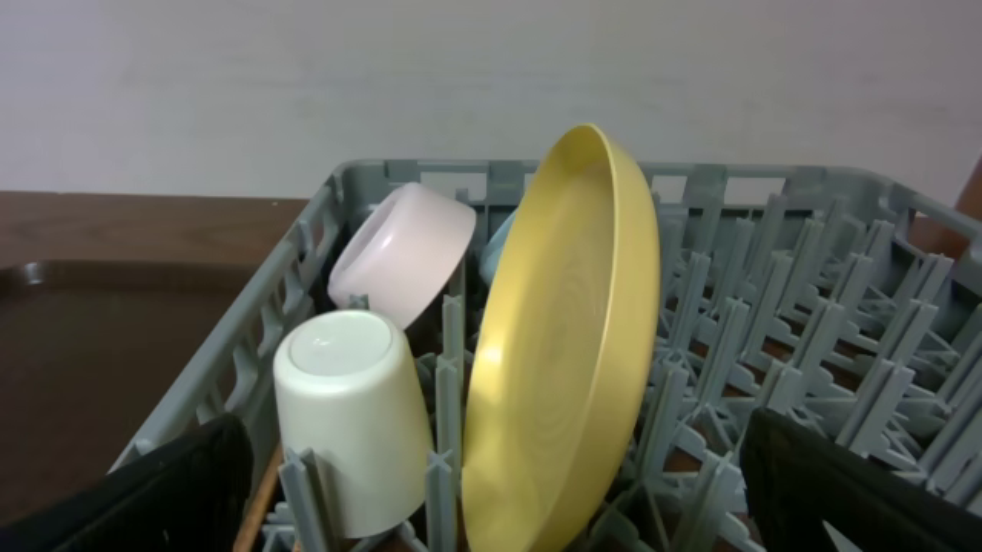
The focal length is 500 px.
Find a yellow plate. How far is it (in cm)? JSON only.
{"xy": [568, 327], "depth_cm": 24.5}
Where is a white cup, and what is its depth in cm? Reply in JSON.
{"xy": [349, 393], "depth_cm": 19.3}
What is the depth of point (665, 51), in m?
0.53
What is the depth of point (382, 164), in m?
0.45
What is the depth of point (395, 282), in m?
0.30
